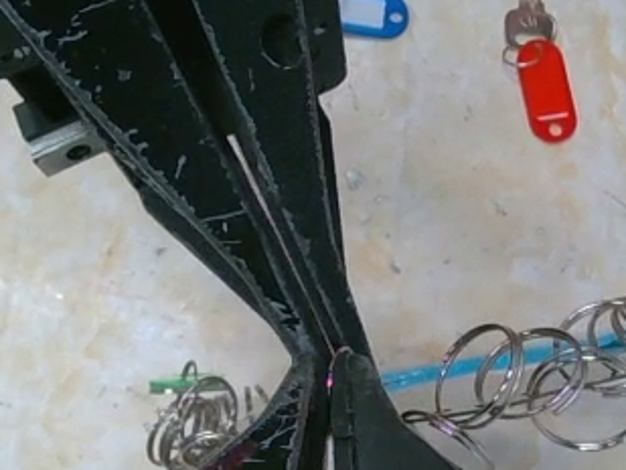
(1) How far is the spot at (45,458) from me, looking through this camera? No need to be exact. Tell me briefly.
Solution: About 13 in from the camera.
(2) Is the spot at (260,359) or is the spot at (49,13) the farther one from the camera? Tell me briefly.
Solution: It's the spot at (260,359).
(3) How far is it from the spot at (252,191) over to the spot at (45,458)? No need to be exact. Tell me briefly.
Solution: Looks like 9 in.
(4) Could you estimate how far the spot at (379,294) is from the camera? No need to be exact. Tell me briefly.
Solution: The spot at (379,294) sits about 13 in away.
(5) Say whether the spot at (432,229) sits closer to the lens than the spot at (252,191) does.
Solution: No
(6) Depth of the spot at (15,464) from the viewer? No need to be exact. Tell me briefly.
Solution: It's 13 in away.
(7) distance the spot at (49,13) and the spot at (260,359)
No need to be exact. Tell me briefly.
Solution: Estimated: 9 in.
